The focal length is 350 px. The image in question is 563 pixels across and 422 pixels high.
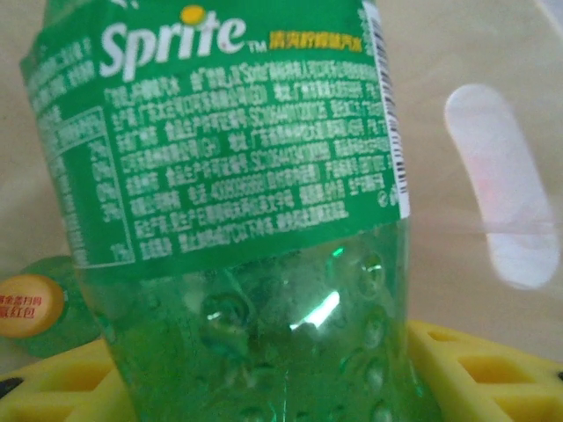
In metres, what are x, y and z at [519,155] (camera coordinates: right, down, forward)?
(0.094, -0.022, 0.136)

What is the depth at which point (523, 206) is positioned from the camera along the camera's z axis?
137 millimetres

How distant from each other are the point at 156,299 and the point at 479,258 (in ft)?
0.48

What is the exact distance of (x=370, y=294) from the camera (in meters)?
0.06

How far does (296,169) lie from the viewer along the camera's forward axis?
2.28 inches

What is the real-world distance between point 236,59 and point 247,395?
56 mm

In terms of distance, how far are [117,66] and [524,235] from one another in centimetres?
15.1

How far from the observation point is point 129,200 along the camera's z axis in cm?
5.7

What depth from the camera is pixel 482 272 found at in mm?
153

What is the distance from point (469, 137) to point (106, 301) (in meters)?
0.15

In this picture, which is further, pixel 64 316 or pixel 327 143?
pixel 64 316

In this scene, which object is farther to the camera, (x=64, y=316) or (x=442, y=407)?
(x=64, y=316)

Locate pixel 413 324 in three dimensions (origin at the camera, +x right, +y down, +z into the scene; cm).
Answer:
(3.3, 2.9, 8.6)

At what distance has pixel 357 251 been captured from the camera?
63 mm

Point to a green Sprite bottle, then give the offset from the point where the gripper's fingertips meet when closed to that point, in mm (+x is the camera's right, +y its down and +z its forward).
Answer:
(237, 158), offset (-9, -43, -38)

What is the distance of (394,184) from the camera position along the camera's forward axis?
69 millimetres

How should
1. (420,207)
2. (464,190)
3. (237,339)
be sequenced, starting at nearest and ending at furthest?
(237,339) → (464,190) → (420,207)

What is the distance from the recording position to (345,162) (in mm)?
62
